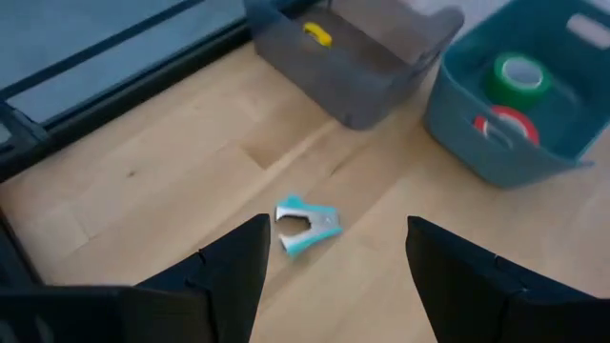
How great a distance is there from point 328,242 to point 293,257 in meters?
0.03

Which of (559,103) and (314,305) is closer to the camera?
(314,305)

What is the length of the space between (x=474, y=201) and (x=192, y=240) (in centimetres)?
25.8

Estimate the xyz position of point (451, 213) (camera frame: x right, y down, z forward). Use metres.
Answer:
(0.132, 0.036, 0.283)

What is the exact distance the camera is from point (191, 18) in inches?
63.19

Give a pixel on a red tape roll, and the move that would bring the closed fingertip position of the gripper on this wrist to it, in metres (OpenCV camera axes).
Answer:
[505, 125], offset (0.141, -0.057, 0.125)

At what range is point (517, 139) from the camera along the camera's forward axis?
0.774ft

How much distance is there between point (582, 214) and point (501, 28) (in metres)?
0.21

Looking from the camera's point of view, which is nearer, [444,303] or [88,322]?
[88,322]

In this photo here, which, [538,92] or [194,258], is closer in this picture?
[194,258]

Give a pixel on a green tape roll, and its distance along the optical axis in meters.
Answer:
[519, 76], 0.336 meters

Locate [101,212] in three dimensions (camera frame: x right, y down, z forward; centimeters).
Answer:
(-17.9, 3.3, 26.5)

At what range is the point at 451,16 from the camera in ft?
1.32

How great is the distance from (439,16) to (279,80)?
0.793 ft

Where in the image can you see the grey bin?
(353, 57)

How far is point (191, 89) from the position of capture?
33.1 centimetres

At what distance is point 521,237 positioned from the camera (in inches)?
10.86

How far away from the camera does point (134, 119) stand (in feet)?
1.02

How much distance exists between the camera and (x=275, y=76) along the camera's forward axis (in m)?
0.35

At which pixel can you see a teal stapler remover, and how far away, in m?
(323, 223), 0.259 m

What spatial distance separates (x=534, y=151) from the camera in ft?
0.76
